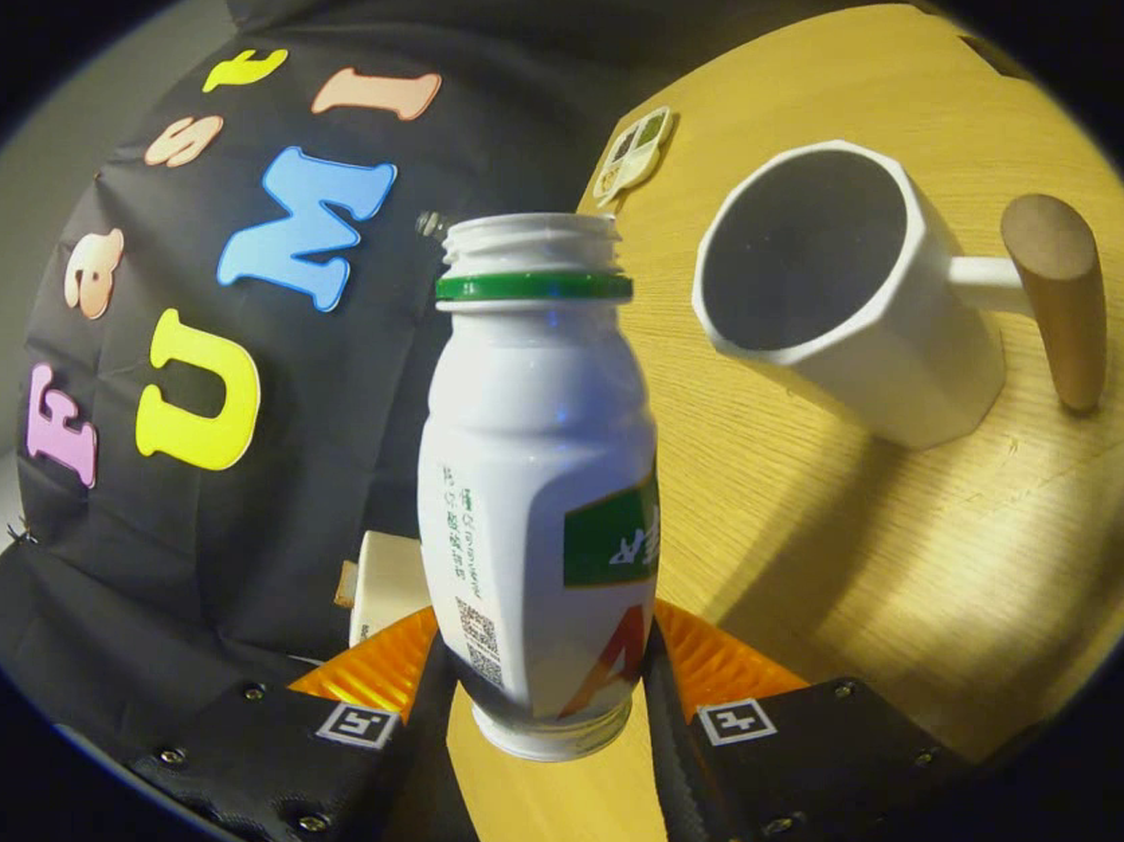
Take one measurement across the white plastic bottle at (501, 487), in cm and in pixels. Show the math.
True size ≈ 4.9 cm
Opposite edges: (418, 487), (657, 487)
Size in pixels = 657 − 418 = 239 px
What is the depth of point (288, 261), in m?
0.66
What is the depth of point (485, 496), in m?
0.08
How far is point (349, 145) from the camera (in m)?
0.64
